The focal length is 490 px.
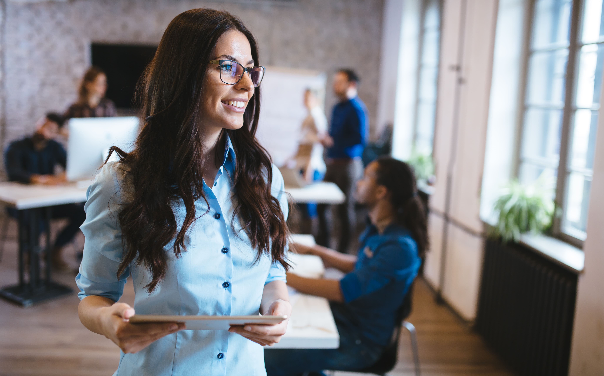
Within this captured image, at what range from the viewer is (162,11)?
6.19 m

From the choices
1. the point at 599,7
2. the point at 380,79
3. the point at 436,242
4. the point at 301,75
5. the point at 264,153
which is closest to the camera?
the point at 264,153

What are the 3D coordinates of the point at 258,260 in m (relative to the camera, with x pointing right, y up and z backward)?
(-0.10, -0.17, -1.12)

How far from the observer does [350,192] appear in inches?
185

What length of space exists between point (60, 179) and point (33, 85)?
3.02 m

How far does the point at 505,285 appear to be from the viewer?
277cm

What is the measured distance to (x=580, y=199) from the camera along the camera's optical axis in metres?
2.61

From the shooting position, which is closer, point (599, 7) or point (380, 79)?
point (599, 7)

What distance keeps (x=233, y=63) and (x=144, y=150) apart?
0.87 ft

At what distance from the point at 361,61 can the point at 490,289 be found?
4299 mm

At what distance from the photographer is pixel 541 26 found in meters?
3.03

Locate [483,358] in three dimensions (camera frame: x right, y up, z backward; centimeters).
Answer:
(108, -101, -288)

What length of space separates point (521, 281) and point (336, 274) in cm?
196

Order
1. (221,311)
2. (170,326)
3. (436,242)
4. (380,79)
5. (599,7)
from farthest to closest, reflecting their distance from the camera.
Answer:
1. (380,79)
2. (436,242)
3. (599,7)
4. (221,311)
5. (170,326)

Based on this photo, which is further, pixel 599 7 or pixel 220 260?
pixel 599 7

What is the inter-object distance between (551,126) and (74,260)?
404 centimetres

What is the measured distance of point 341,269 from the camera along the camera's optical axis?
230cm

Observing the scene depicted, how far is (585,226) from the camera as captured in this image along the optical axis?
2.48 metres

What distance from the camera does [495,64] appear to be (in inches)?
121

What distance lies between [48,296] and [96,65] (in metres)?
3.58

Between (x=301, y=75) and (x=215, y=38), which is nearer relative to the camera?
(x=215, y=38)

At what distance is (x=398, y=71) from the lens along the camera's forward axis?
5.73 meters

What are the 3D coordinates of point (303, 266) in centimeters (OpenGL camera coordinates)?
(1, -35, -216)
